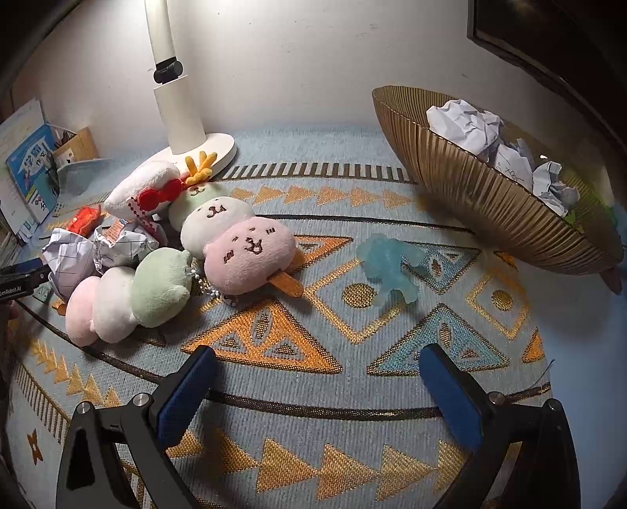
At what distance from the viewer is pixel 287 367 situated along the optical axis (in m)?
0.11

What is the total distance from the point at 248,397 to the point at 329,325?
2.17 inches

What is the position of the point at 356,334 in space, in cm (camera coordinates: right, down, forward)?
(2.0, 3.0, 12.0)

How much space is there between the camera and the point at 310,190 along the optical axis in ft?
0.64

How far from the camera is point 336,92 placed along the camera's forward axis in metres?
0.23

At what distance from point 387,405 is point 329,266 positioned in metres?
0.09

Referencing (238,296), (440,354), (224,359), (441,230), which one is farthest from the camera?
(441,230)

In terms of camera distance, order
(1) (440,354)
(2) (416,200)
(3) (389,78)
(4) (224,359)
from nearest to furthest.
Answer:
(1) (440,354) → (4) (224,359) → (2) (416,200) → (3) (389,78)

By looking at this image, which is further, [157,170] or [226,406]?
[157,170]

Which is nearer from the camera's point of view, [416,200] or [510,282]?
[510,282]

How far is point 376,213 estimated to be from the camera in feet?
0.57

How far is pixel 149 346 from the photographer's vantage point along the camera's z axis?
4.56 inches

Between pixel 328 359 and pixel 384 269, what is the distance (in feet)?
0.17

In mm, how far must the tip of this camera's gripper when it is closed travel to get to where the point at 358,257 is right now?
59

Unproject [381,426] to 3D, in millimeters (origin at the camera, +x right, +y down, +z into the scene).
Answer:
(29, 67, 91)

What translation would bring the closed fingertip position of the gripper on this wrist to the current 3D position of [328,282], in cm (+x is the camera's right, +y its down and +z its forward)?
(0.6, -3.3, 1.0)

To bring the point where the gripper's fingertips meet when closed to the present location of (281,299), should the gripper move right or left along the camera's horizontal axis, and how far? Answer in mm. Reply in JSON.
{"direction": "left", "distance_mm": 20}

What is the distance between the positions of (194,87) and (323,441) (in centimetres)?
40.0

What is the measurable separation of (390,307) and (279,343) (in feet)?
0.21

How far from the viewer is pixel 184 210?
14.6cm

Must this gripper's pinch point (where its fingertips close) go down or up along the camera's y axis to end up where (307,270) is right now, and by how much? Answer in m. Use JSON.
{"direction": "up", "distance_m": 0.040}

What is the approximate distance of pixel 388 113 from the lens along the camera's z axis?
117 mm

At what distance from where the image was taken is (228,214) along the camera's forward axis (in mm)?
135

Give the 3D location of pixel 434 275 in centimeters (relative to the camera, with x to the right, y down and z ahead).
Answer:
(7.4, -0.1, 14.0)

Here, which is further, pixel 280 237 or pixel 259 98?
pixel 259 98

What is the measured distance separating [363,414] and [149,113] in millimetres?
458

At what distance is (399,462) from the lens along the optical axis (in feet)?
0.26
